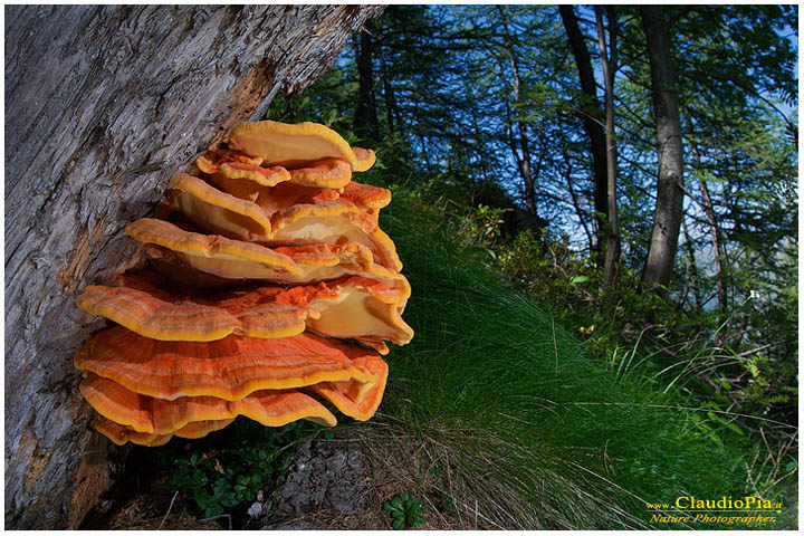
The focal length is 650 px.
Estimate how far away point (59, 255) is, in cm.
62.5
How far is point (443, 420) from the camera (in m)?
0.953
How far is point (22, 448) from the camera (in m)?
0.663
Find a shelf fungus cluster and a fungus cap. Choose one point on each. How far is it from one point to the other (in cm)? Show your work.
Shelf fungus cluster: pixel (249, 295), depth ≈ 66.0 cm
Fungus cap: pixel (220, 364), depth ≈ 62.4 cm
Offset across the image ≈ 6.7 cm
Depth offset = 66.0 − 62.4 = 3.6 cm
Distance = √(offset across the image² + depth offset²) = √(6.7² + 3.6²) = 7.6 cm
